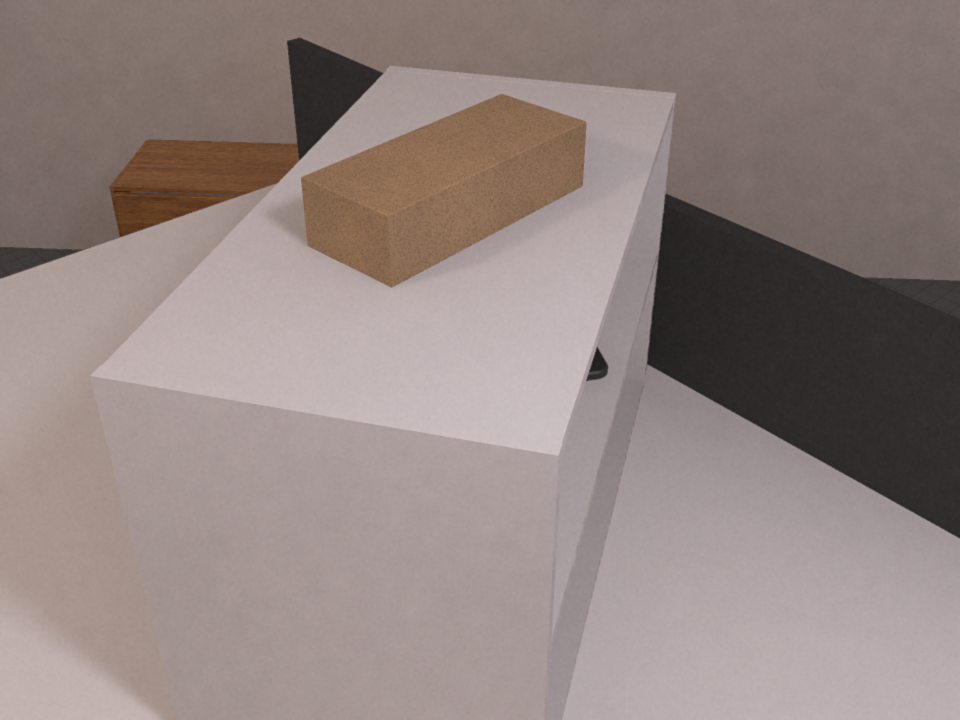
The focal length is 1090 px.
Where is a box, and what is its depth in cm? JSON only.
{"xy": [442, 187], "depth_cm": 65.0}
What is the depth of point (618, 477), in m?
0.947
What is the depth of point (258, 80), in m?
2.577
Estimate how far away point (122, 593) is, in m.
0.848
